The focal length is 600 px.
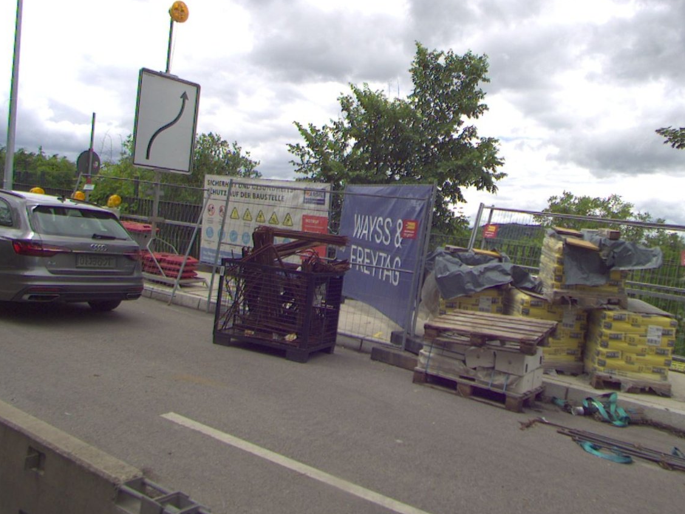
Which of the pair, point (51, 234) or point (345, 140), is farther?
point (345, 140)

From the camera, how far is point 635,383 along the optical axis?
621 cm

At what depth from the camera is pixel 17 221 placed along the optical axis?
717 centimetres

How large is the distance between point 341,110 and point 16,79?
1097 centimetres

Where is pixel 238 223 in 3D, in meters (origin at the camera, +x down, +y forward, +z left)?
(-0.64, 12.08, 2.03)

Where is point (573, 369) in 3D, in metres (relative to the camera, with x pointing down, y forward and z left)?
(1.23, 6.70, -2.64)

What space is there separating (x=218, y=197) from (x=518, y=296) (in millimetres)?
7301

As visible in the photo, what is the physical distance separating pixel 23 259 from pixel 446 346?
4718mm

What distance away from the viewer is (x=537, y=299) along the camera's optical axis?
669cm

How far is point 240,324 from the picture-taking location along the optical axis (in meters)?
8.70

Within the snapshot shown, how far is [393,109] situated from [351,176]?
1524 millimetres

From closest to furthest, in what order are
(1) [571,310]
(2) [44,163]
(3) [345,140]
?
(1) [571,310] < (3) [345,140] < (2) [44,163]

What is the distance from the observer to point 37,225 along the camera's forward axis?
7133 mm

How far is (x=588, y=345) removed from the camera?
22.0ft

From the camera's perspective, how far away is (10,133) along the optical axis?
713 inches

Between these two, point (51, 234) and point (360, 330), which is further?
point (360, 330)

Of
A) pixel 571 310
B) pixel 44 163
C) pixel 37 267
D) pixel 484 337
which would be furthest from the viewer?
pixel 44 163

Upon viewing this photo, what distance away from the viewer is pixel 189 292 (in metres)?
10.1

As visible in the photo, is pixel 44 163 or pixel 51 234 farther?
pixel 44 163

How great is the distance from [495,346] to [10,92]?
56.2 feet

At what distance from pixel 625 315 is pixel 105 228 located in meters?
6.31

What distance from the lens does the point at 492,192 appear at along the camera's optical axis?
12.6 meters

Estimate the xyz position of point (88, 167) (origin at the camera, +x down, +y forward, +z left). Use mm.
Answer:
(-1882, 13476, 5490)
